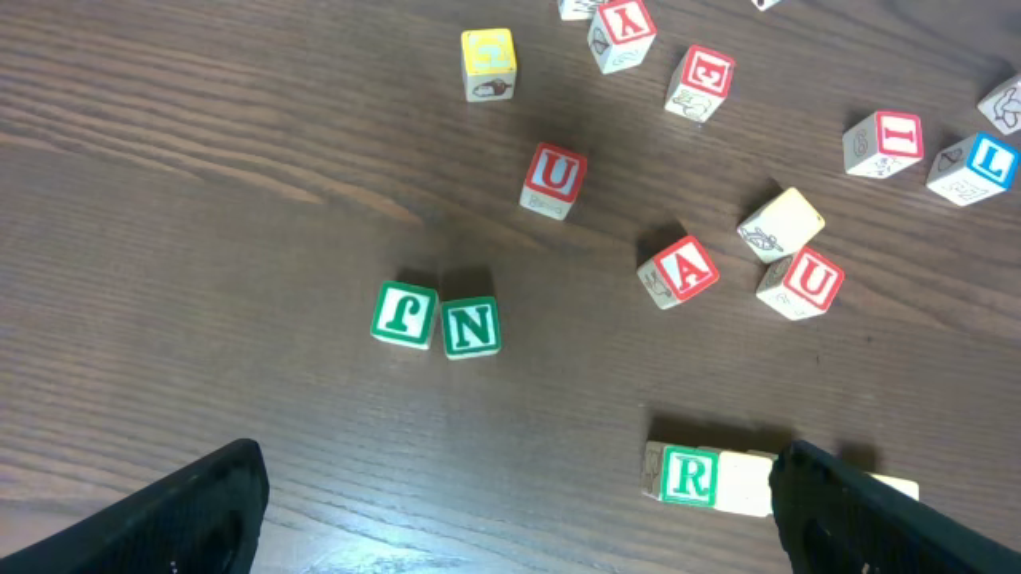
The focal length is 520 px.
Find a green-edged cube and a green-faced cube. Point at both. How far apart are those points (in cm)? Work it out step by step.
Green-edged cube: pixel (681, 469), depth: about 26.9 cm
Green-faced cube: pixel (406, 305), depth: about 27.3 cm
Offset across the image: about 16.8 cm
Depth offset = 27.3 - 26.9 = 0.4 cm
Total distance = sqrt(offset across the image^2 + depth offset^2) = sqrt(16.8^2 + 0.4^2) = 16.8 cm
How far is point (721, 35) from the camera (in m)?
0.36
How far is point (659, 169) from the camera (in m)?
0.34
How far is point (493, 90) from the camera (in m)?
0.32
